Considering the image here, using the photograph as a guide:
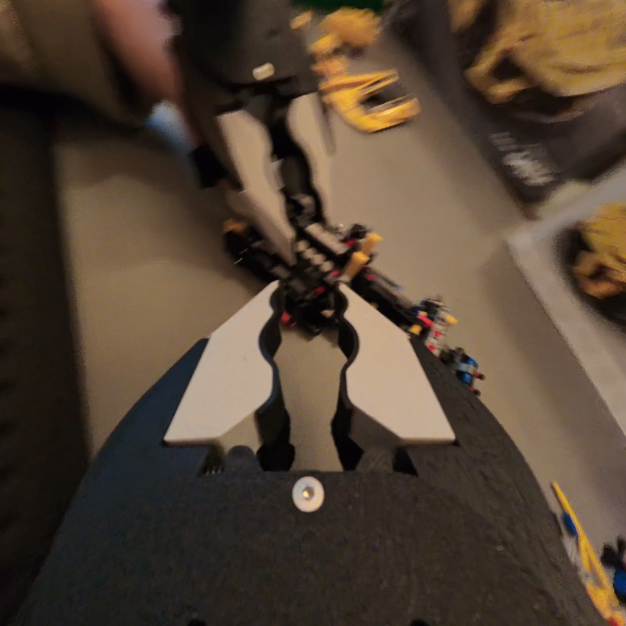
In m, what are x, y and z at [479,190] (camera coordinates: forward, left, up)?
(0.345, -0.219, 0.161)

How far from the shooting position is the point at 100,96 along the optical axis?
195 mm

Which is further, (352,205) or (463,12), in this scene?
(463,12)

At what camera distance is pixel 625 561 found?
0.704ft

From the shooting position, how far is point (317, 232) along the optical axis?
0.642 feet

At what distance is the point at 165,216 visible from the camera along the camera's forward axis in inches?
8.55

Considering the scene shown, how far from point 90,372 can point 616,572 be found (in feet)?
1.40

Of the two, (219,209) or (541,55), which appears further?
(541,55)

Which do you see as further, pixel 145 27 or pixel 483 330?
pixel 483 330

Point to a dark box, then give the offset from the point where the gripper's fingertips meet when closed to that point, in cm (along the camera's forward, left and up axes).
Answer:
(542, 101), offset (16.5, -27.7, 24.0)

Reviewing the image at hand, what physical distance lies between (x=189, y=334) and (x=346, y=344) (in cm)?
13.4

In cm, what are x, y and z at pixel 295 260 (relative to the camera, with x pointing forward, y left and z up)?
(20.2, 1.3, 4.0)

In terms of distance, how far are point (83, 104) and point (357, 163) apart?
0.873 feet

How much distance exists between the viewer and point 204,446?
6.2 cm

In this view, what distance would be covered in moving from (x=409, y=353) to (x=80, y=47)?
0.901 feet

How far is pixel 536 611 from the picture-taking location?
0.04 m

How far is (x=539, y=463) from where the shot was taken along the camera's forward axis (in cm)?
23.0

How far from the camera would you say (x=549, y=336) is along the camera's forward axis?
28.6 centimetres
